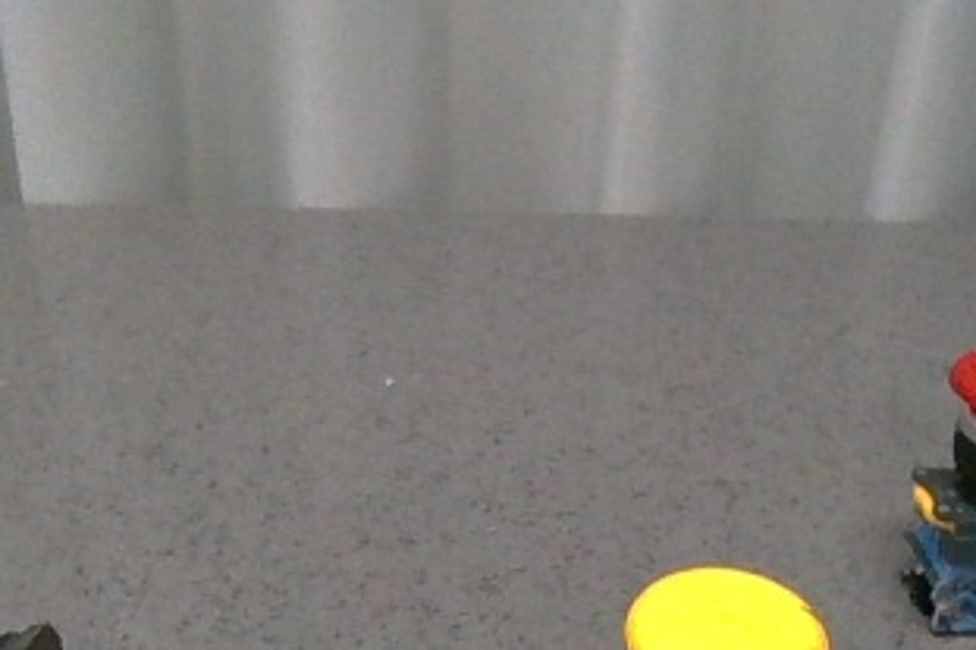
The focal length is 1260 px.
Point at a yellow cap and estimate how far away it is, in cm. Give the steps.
Location: (723, 639)
Edge pixels: (629, 643), (826, 643)
Span in the image = 826 − 629 = 197 px
Real span ≈ 3.8 cm
Distance from the camera = focal length × real span / span in the image = 1260 × 3.8 / 197 = 24.3 cm
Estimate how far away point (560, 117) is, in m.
0.65
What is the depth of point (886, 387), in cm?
48.7
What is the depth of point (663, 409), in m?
0.47
